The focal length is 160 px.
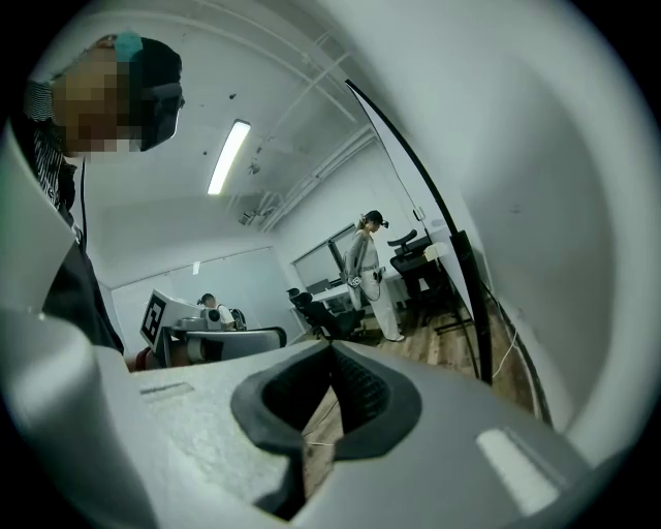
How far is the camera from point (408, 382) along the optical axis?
5.9cm

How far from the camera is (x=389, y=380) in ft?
0.203

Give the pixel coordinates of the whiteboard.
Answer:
(415,178)

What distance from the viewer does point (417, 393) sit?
52mm
